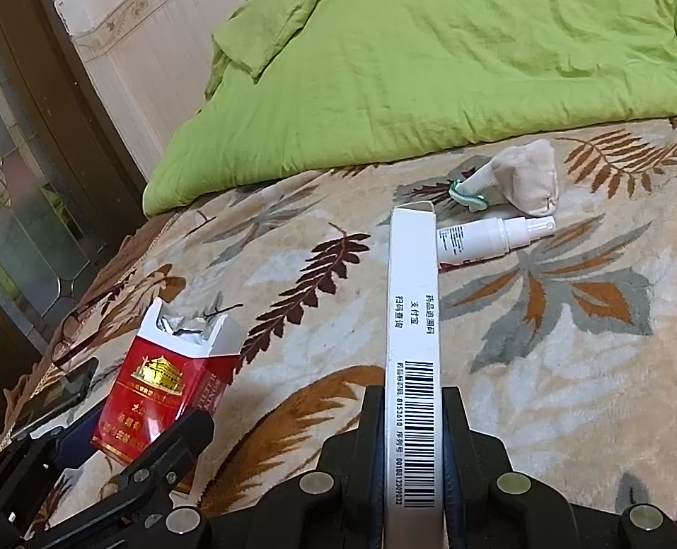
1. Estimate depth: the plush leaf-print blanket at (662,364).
17.2 cm
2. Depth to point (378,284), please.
34.8 cm
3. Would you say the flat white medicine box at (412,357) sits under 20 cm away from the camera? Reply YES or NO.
YES
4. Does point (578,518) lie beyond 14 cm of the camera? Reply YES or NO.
NO
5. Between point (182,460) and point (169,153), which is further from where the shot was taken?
point (169,153)
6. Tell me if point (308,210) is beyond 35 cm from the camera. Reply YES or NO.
YES
